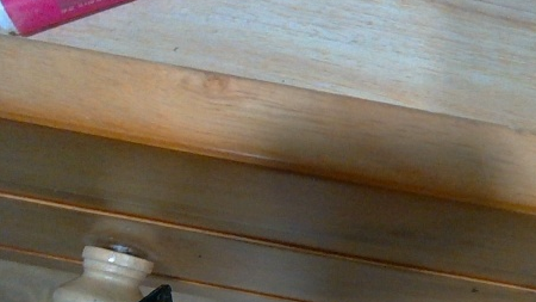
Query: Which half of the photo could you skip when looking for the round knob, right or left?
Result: right
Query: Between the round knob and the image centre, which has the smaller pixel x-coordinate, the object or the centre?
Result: the object
